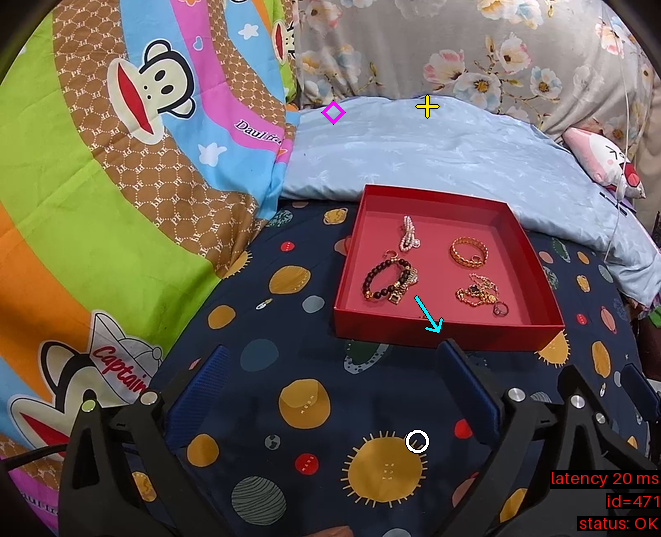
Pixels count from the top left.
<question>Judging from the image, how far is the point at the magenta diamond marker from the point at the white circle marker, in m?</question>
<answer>approximately 0.940 metres</answer>
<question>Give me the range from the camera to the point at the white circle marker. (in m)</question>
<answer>approximately 0.169 metres</answer>
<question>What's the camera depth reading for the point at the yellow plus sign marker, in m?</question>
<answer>approximately 0.836 metres</answer>
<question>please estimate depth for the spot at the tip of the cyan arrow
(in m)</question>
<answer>approximately 0.206 metres</answer>
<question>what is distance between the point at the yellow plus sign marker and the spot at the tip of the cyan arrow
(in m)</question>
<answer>approximately 1.004 metres</answer>
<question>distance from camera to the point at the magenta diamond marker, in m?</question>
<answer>approximately 0.788 metres</answer>
